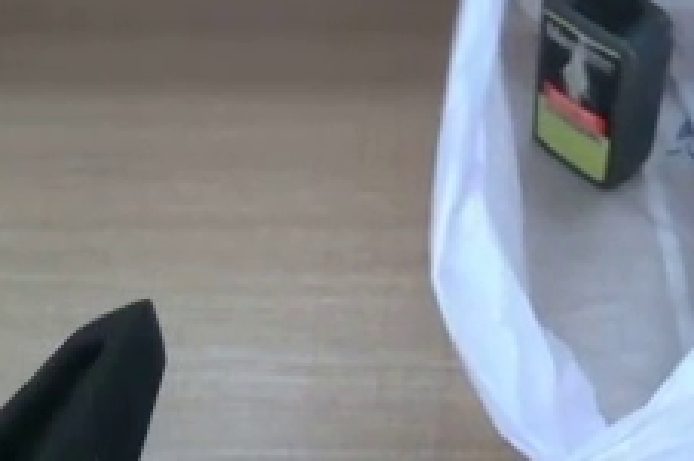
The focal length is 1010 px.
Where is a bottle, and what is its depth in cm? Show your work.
Position in the image: (609, 32)
Opposite edges: (539, 49), (667, 61)
Apparent size = √((667 - 539)² + (61 - 49)²) = 129 px
Physical size ≈ 6.2 cm
Distance = focal length · physical size / apparent size = 1010 · 6.2 / 129 = 48.5 cm
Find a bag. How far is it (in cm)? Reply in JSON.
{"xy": [628, 297], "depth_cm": 49.6}
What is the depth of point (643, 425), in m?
0.349
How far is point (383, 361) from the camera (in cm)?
47.7
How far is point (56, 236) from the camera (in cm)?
51.7
